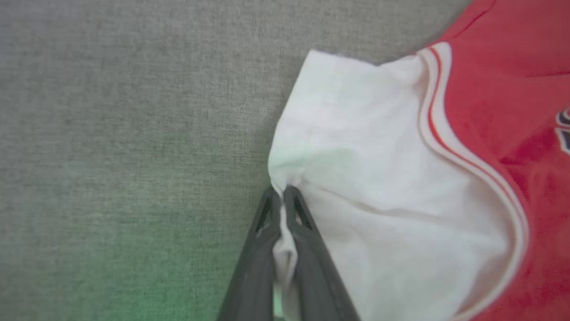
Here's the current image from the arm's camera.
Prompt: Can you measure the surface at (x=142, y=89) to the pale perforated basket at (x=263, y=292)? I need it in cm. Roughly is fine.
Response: Not in this picture

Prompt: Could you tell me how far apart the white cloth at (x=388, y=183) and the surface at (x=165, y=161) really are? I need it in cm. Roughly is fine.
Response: 9 centimeters

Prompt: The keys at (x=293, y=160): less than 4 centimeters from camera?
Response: Not in the image

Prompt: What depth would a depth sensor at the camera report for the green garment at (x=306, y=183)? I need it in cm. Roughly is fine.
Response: Green garment not visible

